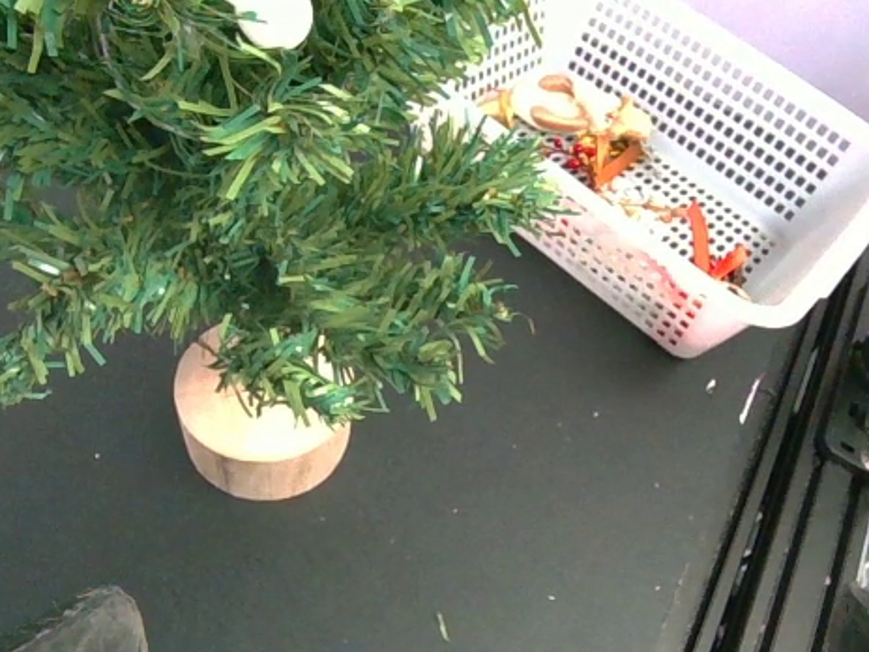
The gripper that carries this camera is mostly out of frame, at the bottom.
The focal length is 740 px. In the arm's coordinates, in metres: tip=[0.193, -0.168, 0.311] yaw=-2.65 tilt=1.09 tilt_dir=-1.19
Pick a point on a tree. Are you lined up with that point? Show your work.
Tree: pixel (38, 98)
Where the gripper would land, going straight down: below the picture
Gap right in the picture ≈ -0.118 m
Gap up in the picture ≈ 0.145 m
Picture right, in the arm's axes = (cos(yaw), sin(yaw)) = (cos(-2.65), sin(-2.65)) = (-0.882, -0.472)
Picture up, in the arm's axes = (-sin(yaw), cos(yaw)) = (0.472, -0.882)
Move = gap right × picture right + gap up × picture up = -0.118 × (-0.882, -0.472) + 0.145 × (0.472, -0.882) = (0.173, -0.072) m
Target = tip + move = (0.193, -0.168) + (0.173, -0.072) = (0.366, -0.240) m
Distance to move = √(0.173² + (-0.072)²) = 0.187 m
Lined up (within 0.02 m)? 0.187 ≥ 0.02, so no
